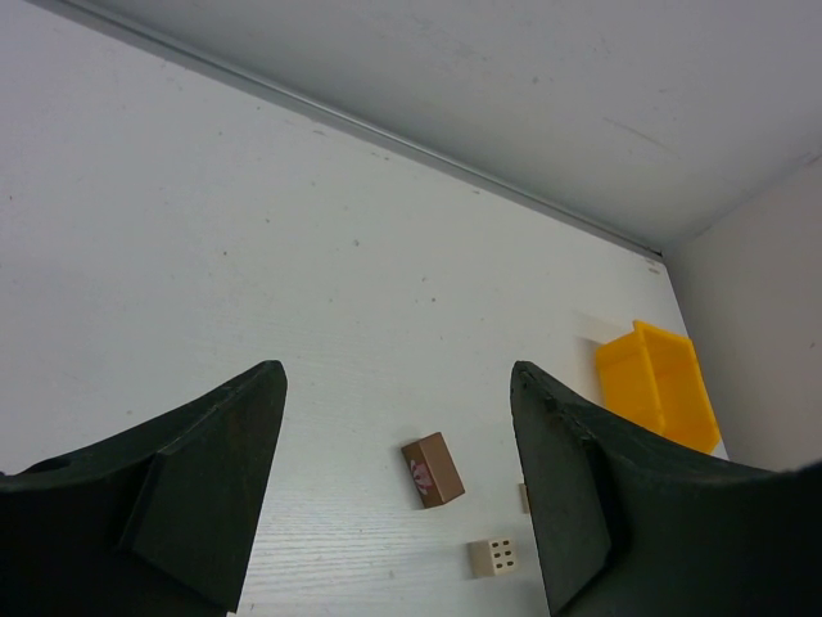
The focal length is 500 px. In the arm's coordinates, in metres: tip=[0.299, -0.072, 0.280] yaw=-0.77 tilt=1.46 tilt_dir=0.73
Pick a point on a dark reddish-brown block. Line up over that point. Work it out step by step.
Dark reddish-brown block: at (429, 459)
Spot straight below the gripper: (203, 514)
Offset right in the image ~ 0.168 m
Offset up in the image ~ 0.055 m
Image right, in the arm's axes = (cos(yaw), sin(yaw)) = (cos(-0.77), sin(-0.77)) = (0.718, -0.696)
Image up, in the arm's axes = (-sin(yaw), cos(yaw)) = (0.696, 0.718)
Move = offset right * image right + offset up * image up = 0.168 * (0.718, -0.696) + 0.055 * (0.696, 0.718) = (0.159, -0.077) m
Target = tip + move = (0.299, -0.072) + (0.159, -0.077) = (0.458, -0.149) m
Length of the move = sqrt(0.159**2 + (-0.077)**2) = 0.177 m
Already lined up (within 0.02 m)? 0.177 >= 0.02, so no
